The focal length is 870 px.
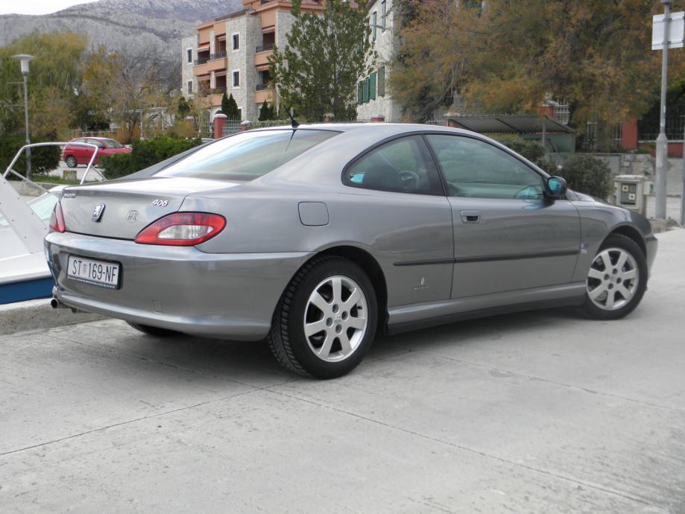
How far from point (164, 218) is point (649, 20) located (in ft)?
72.5

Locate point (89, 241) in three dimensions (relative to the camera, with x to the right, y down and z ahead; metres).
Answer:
(-1.38, -0.08, 4.75)

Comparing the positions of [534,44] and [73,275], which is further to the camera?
[534,44]

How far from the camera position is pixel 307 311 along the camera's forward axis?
15.2ft

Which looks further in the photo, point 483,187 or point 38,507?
point 483,187

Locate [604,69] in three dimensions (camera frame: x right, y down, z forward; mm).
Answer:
(6936, -4970, 23094)

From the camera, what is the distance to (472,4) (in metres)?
31.0

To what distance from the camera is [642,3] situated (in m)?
23.5

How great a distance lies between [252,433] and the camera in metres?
3.88

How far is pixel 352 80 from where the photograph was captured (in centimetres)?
3350

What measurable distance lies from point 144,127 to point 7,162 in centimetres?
1955

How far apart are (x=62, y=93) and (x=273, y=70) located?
2704cm

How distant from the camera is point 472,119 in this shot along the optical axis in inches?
883

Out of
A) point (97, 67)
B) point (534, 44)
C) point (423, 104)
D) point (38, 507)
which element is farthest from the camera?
point (97, 67)

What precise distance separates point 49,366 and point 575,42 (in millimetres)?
21984

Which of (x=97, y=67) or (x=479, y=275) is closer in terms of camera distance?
(x=479, y=275)

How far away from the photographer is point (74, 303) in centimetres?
487

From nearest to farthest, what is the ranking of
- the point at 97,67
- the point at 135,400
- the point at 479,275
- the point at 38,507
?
1. the point at 38,507
2. the point at 135,400
3. the point at 479,275
4. the point at 97,67

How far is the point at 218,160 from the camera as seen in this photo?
5262 millimetres

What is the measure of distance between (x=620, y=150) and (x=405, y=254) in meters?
25.4

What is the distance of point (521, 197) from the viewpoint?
19.2 ft

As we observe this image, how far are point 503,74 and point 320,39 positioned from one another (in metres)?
10.3

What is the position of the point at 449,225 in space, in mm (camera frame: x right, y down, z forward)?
(650, -192, 5273)
